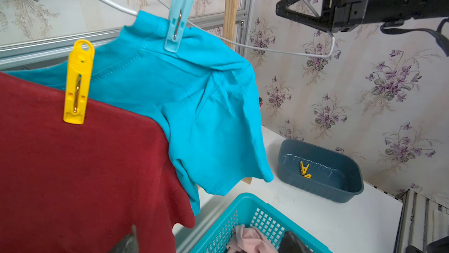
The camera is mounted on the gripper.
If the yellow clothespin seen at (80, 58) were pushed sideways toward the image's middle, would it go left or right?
right
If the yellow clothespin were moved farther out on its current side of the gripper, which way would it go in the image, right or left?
left
